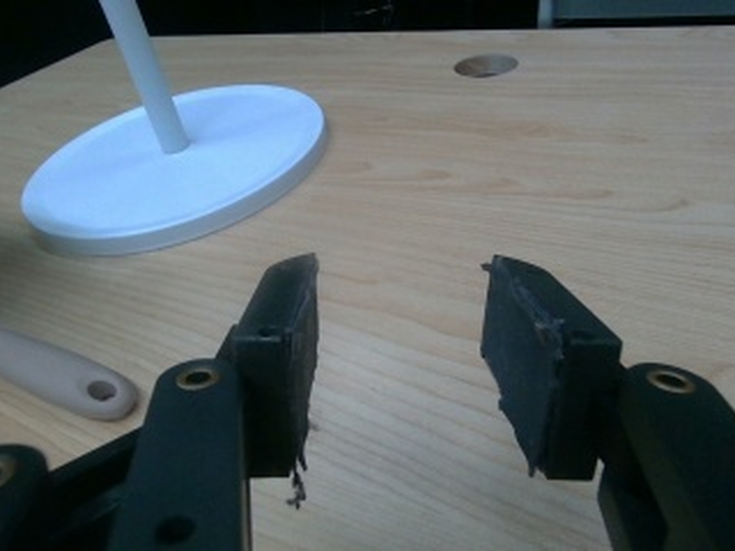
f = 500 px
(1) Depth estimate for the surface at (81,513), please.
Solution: around 62 mm
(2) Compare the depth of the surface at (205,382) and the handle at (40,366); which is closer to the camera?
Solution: the surface at (205,382)
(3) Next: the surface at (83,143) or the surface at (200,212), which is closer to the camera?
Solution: the surface at (200,212)
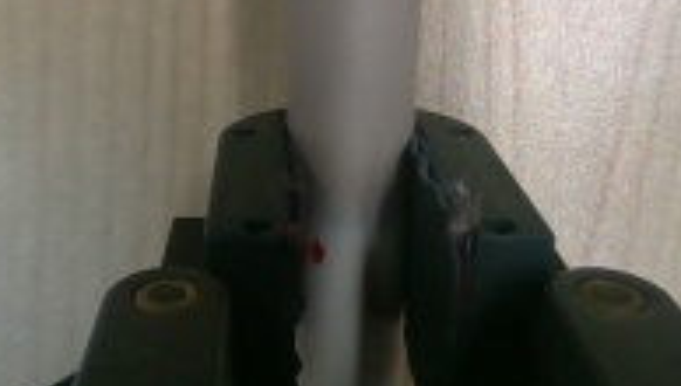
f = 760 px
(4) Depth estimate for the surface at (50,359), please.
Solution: around 125 mm
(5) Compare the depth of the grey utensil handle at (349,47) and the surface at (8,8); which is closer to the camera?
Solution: the grey utensil handle at (349,47)
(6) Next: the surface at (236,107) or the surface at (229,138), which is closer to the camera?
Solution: the surface at (229,138)
